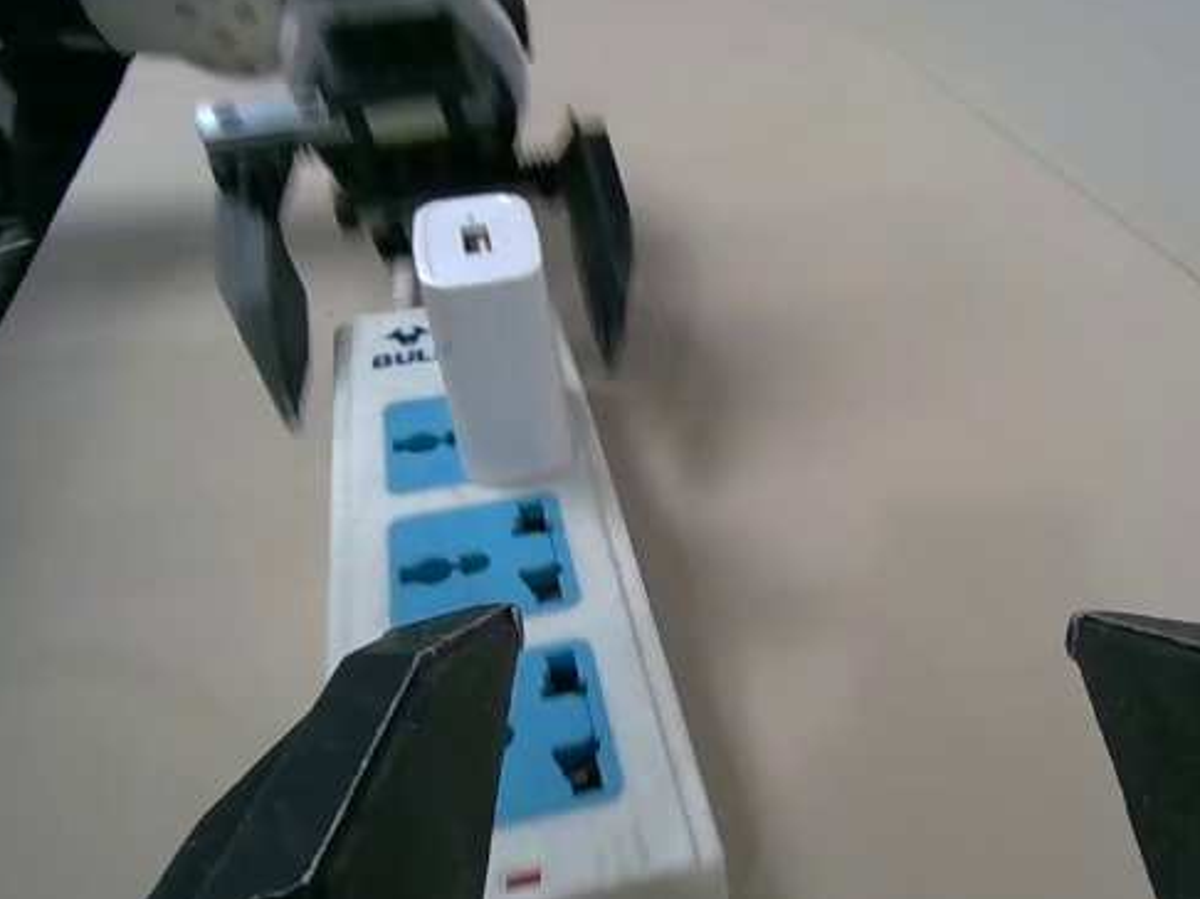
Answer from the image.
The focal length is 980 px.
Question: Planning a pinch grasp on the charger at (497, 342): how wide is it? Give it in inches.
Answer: It's about 0.9 in across.

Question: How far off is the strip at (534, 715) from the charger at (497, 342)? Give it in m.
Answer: Estimated: 0.069 m.

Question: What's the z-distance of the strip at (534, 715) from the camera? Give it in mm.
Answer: About 157 mm.

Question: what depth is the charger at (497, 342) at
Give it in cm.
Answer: The depth is 17.8 cm.

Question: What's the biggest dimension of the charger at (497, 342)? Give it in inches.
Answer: About 2.3 in, I think.

